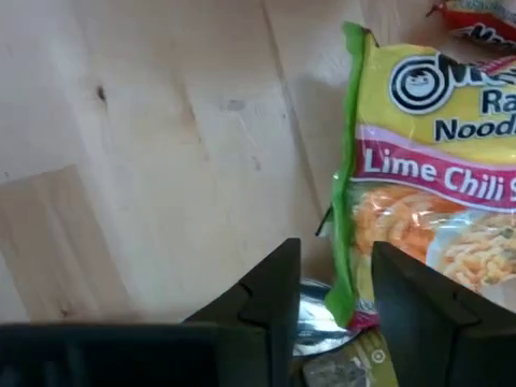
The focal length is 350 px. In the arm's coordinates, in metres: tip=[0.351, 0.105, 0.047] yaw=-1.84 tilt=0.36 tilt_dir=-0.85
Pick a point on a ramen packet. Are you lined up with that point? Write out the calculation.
Ramen packet: at (467, 177)
Going straight down, the gripper lands at: (303, 227)
Gap right in the image ≈ 0.050 m
Gap up in the image ≈ 0.023 m
Image right, in the arm's axes = (cos(yaw), sin(yaw)) = (cos(-1.84), sin(-1.84)) = (-0.266, -0.964)
Image up, in the arm's axes = (-sin(yaw), cos(yaw)) = (0.964, -0.266)
Move = gap right × image right + gap up × image up = 0.050 × (-0.266, -0.964) + 0.023 × (0.964, -0.266) = (0.009, -0.054) m
New position = tip + move = (0.351, 0.105) + (0.009, -0.054) = (0.360, 0.051) m
Distance to move = √(0.009² + (-0.054)²) = 0.055 m
Lined up (within 0.02 m)? 0.055 ≥ 0.02, so no
